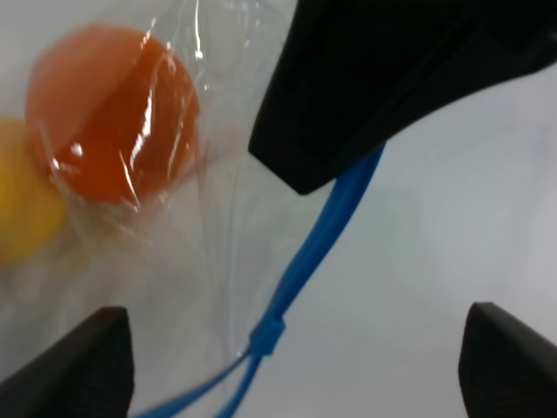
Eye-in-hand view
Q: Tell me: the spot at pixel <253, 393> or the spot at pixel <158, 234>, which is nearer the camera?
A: spot at pixel <253, 393>
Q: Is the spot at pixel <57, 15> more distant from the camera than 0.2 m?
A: yep
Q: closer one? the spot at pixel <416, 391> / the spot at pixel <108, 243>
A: spot at pixel <416, 391>
